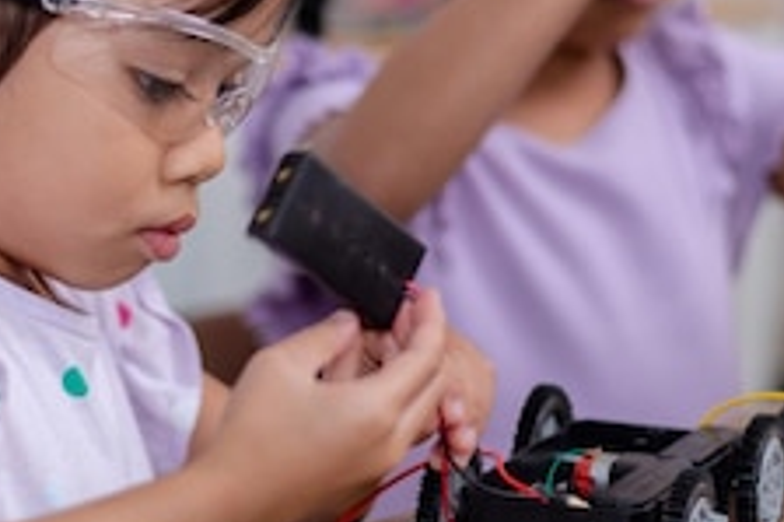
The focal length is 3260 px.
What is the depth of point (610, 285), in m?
1.84
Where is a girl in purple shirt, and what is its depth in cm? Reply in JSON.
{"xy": [607, 36], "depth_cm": 181.2}
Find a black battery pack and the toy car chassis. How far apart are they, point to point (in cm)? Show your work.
Black battery pack: pixel (337, 236), depth ≈ 135.0 cm
Toy car chassis: pixel (607, 506), depth ≈ 127.1 cm
Difference in the image plane ≈ 14.8 cm
Depth difference = 135.0 - 127.1 = 7.9 cm
Distance = sqrt(difference in the image plane^2 + depth difference^2) = sqrt(14.8^2 + 7.9^2) = 16.8 cm
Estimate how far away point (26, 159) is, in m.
1.36
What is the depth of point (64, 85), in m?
1.34
